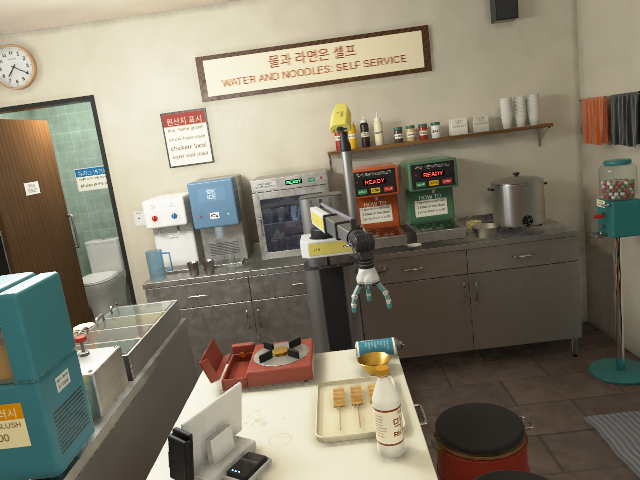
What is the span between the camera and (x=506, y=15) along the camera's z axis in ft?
11.484

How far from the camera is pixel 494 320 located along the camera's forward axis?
3.410m

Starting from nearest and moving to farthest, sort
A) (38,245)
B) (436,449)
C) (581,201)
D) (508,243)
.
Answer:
1. (436,449)
2. (508,243)
3. (581,201)
4. (38,245)

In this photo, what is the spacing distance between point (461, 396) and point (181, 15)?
3.066 meters

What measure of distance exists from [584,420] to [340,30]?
2.800m

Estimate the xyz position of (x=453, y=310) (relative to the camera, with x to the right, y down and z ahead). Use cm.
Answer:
(84.9, 44.8, 340.0)

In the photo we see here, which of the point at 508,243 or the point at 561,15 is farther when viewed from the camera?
the point at 561,15

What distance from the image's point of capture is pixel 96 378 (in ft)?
5.458

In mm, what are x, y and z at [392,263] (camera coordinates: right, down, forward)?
(454, 147, 3345)

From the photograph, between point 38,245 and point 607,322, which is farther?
point 38,245

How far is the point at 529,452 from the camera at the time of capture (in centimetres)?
258.3

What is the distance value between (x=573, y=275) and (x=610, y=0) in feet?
5.443

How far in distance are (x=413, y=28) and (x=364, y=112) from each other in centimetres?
63.7

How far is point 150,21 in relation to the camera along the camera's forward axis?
3.639m

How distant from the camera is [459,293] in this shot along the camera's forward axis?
11.081 feet

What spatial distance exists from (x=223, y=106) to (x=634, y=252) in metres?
2.824

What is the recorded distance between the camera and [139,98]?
3.739 meters

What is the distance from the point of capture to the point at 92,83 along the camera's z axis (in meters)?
3.723

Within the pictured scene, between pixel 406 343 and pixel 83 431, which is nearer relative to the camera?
pixel 83 431

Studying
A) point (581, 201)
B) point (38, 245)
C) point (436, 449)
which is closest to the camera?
point (436, 449)

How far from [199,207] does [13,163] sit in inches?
73.08

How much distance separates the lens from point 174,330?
2414 millimetres

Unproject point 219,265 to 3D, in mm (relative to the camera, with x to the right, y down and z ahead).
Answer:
(-662, 168, 3524)
